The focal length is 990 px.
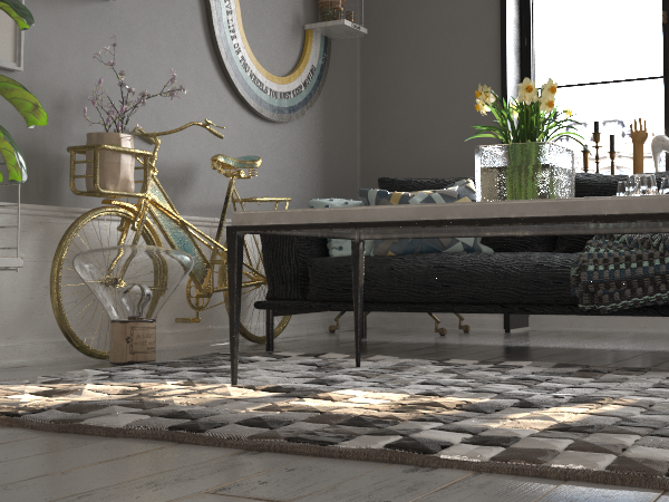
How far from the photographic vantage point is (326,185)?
18.6 ft

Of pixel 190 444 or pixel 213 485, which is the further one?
pixel 190 444

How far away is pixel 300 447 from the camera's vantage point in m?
1.85

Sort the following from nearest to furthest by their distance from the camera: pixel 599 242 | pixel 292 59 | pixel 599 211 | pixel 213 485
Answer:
pixel 213 485 → pixel 599 211 → pixel 599 242 → pixel 292 59

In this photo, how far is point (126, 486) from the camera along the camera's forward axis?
1.59 m

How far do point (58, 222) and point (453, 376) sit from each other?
176 cm

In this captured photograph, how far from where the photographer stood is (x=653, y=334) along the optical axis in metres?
5.21

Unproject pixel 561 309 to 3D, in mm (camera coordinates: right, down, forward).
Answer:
(829, 214, 3573)

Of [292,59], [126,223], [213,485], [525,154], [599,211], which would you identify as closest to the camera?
[213,485]

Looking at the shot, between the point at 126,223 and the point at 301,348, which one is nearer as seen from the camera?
the point at 126,223

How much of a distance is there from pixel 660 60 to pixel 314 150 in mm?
32561

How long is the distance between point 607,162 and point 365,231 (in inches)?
1371

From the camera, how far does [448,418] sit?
2122 mm

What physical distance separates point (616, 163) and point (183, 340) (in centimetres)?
3350

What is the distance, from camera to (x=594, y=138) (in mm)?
5283

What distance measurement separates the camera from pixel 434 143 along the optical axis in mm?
5717

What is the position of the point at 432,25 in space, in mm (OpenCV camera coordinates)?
(575, -1331, 5738)

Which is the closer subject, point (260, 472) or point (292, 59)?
point (260, 472)

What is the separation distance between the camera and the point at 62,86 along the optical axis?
3.96 meters

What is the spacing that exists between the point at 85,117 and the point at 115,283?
2.41 feet

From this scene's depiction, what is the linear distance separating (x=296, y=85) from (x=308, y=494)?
4.02 meters

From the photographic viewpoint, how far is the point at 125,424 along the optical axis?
6.96 feet

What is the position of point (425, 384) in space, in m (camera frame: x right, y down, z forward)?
(0.26, 0.38, 2.81)
